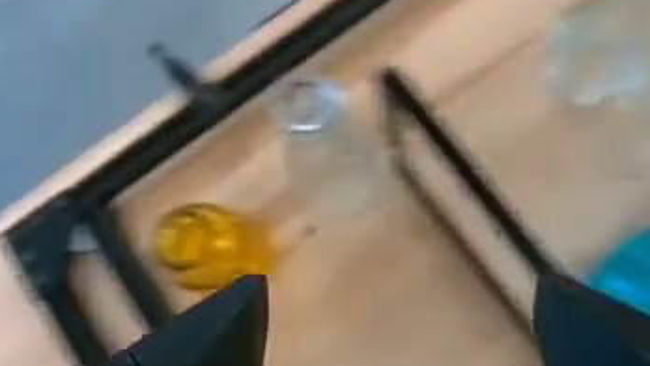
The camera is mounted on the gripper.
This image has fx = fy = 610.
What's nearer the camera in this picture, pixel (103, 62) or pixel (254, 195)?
pixel (254, 195)

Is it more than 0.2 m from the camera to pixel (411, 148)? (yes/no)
Yes

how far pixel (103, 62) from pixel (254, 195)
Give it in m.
1.170

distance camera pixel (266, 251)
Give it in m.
0.442

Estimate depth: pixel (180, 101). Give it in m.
0.462

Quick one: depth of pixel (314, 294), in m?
0.436

